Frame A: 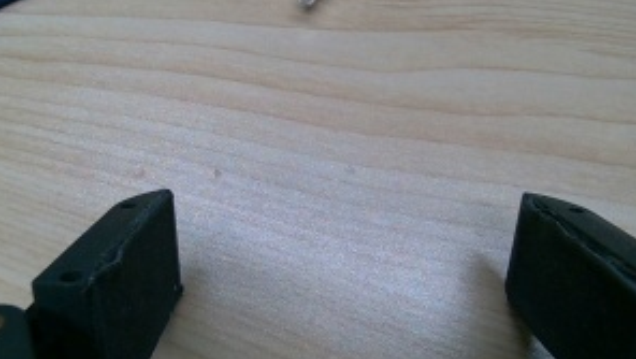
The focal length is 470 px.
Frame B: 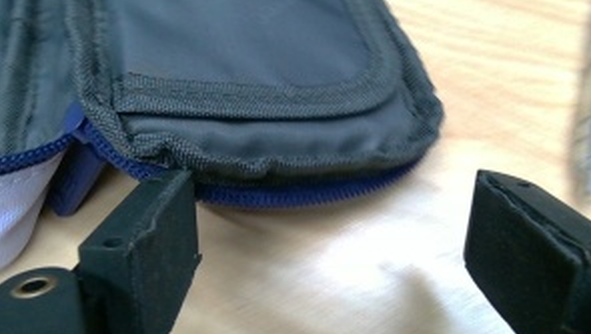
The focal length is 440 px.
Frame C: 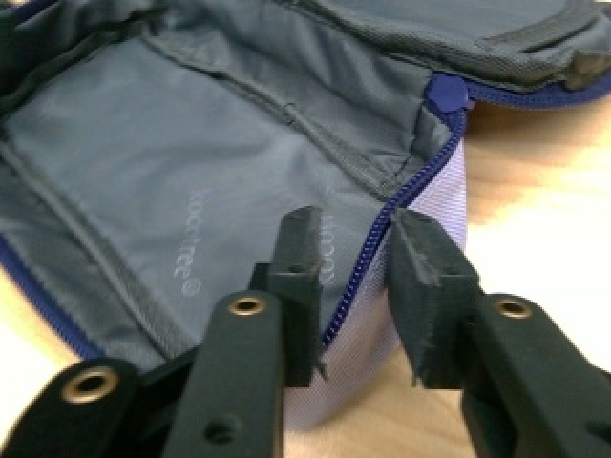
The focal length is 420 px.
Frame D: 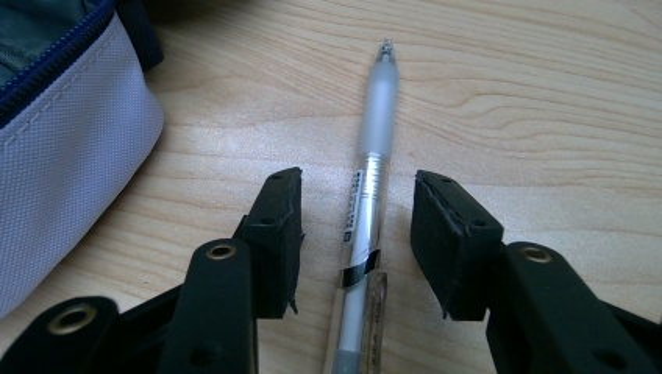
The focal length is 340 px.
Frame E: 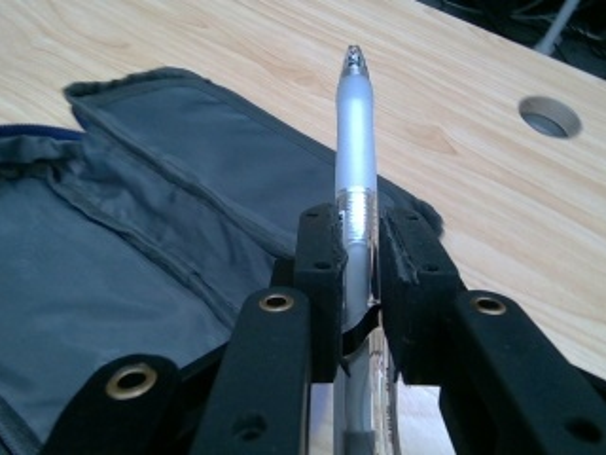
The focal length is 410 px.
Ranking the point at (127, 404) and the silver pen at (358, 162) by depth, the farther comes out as the silver pen at (358, 162).
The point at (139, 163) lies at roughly 0.214 metres from the camera.
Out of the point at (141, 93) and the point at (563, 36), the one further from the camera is the point at (563, 36).
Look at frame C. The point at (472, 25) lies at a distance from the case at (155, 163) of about 0.131 metres.
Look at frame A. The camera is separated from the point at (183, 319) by 0.098 metres.
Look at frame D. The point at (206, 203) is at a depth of 0.114 metres.
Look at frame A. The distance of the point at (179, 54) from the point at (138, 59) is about 0.012 metres.
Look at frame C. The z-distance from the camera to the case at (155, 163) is 0.178 metres.
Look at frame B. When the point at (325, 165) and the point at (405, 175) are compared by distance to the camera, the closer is the point at (325, 165).
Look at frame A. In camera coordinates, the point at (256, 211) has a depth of 0.112 metres.
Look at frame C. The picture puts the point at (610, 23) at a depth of 0.118 metres.
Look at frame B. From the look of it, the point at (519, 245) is 0.077 metres from the camera.
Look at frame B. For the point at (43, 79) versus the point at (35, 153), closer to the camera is the point at (35, 153).
